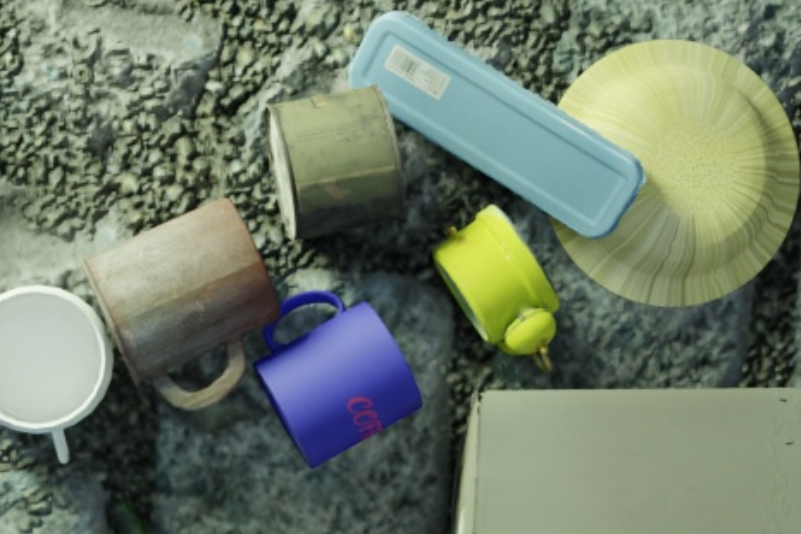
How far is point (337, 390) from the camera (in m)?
0.995
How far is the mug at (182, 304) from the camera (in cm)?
100.9
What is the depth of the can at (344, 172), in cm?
102.3
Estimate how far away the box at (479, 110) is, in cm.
105.4
